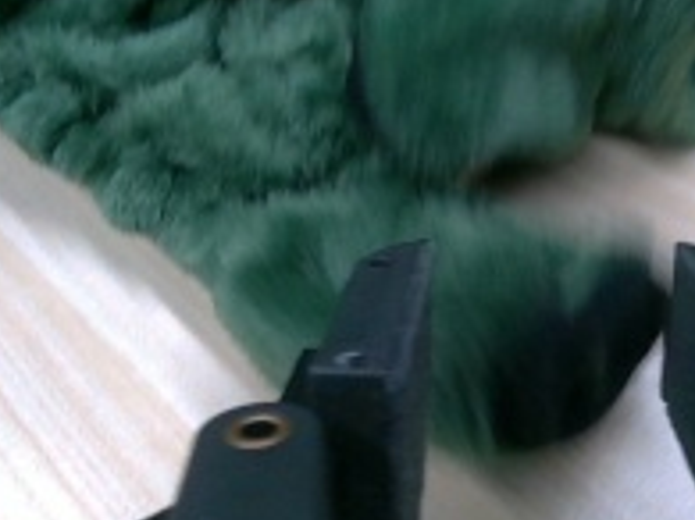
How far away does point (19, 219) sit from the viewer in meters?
0.207

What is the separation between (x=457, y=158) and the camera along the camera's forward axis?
14.3 centimetres

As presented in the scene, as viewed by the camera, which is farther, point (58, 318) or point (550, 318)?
point (58, 318)

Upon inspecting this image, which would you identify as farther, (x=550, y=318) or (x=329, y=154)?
(x=329, y=154)

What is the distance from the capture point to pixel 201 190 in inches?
6.58

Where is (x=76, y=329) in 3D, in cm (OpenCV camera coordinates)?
(-5.9, 1.5, 18.5)

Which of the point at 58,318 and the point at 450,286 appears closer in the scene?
the point at 450,286

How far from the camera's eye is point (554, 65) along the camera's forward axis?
13.7 cm

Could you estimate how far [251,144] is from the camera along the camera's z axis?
0.519 ft

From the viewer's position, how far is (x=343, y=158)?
0.153 metres

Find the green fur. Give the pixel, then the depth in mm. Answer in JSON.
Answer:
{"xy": [539, 336], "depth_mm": 99}

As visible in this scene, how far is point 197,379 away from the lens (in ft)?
0.562

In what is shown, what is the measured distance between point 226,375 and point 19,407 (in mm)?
44

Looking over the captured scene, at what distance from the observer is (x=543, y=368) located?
98mm

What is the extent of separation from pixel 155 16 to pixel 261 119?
4.7 cm

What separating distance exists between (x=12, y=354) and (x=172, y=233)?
47 mm

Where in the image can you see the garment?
(343, 48)

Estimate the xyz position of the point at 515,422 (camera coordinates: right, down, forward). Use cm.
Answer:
(2.2, 2.2, 10.2)

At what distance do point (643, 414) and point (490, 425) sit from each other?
6.0 cm
